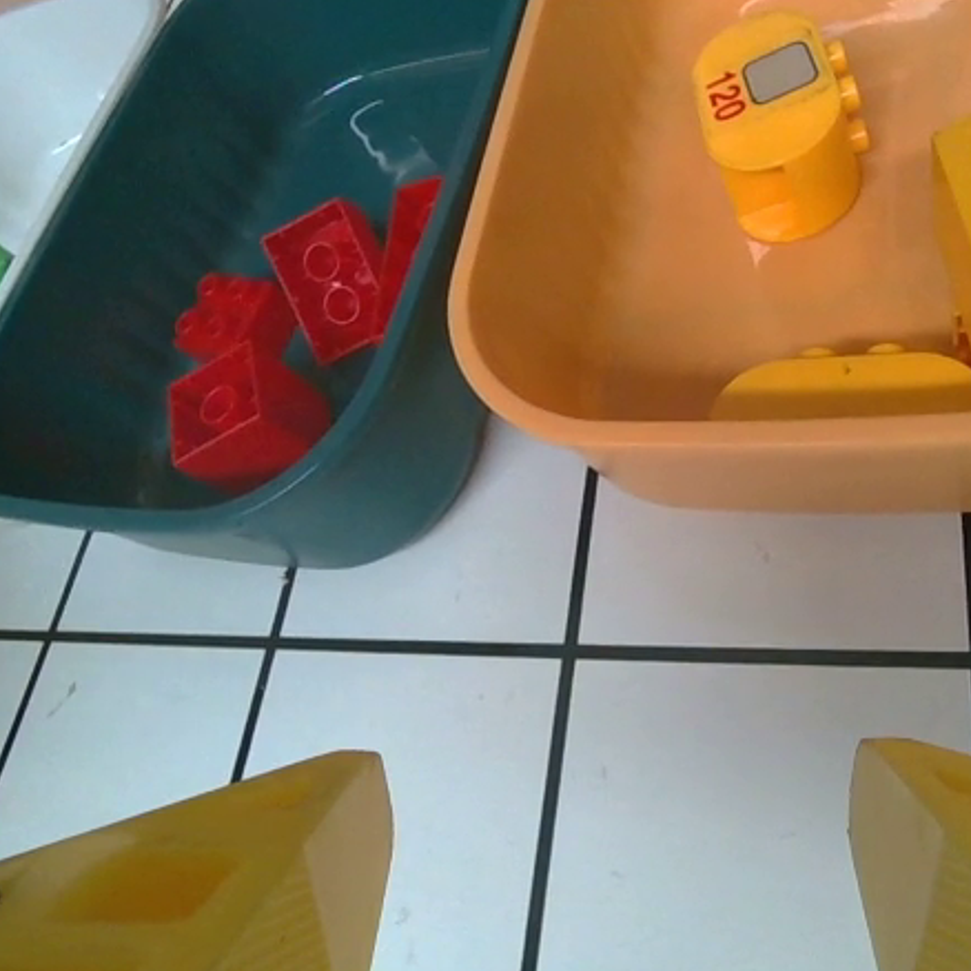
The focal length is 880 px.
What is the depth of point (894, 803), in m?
0.08
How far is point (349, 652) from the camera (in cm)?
25.6
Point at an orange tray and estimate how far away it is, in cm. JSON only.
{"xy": [555, 355], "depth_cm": 24.4}
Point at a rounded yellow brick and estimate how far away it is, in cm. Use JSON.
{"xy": [779, 118], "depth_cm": 23.7}
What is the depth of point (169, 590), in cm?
29.3
